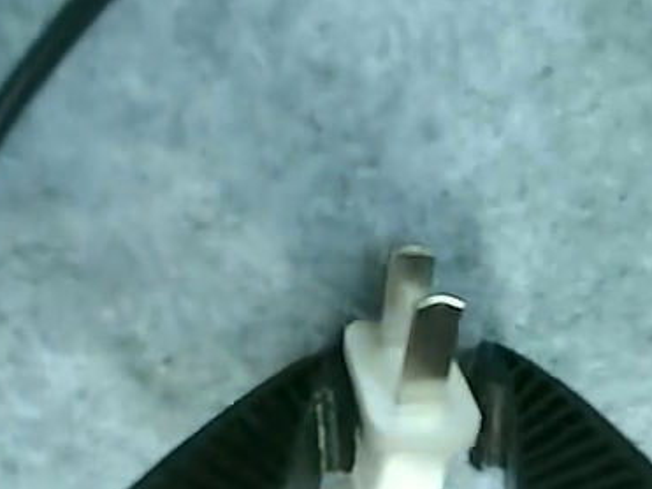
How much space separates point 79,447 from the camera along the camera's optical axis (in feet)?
0.483

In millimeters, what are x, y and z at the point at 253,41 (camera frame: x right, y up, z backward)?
(-10, 29, -116)

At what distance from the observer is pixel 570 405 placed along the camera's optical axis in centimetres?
10.9

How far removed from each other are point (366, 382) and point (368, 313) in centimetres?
2.0

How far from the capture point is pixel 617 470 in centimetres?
9.6

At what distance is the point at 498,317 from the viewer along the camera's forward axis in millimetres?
134

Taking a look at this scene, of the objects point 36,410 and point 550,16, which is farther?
point 36,410

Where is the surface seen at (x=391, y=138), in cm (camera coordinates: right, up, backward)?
(1.0, 1.6, -12.1)

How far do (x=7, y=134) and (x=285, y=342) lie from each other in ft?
0.176

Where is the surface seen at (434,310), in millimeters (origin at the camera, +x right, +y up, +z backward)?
(15, -9, -110)

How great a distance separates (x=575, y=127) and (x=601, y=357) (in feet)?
0.143

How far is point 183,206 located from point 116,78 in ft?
0.071

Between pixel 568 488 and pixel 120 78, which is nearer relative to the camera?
pixel 568 488

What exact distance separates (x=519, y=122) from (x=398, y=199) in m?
0.023

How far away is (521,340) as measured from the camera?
136 millimetres

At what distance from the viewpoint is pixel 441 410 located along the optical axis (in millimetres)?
114

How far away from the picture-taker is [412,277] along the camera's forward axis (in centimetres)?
12.4

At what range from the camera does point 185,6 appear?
11.4 centimetres

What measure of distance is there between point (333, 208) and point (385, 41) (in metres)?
0.028

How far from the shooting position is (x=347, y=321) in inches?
5.35
